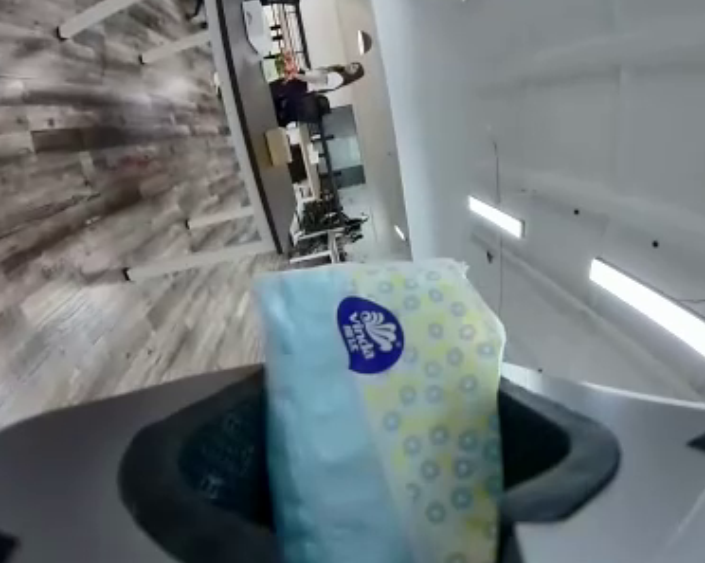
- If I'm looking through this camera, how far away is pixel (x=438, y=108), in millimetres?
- Around 3914 millimetres.
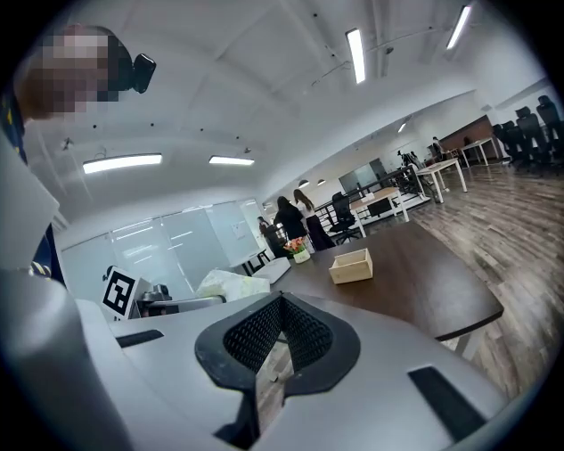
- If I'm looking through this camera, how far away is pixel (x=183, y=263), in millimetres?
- Around 2292 millimetres.
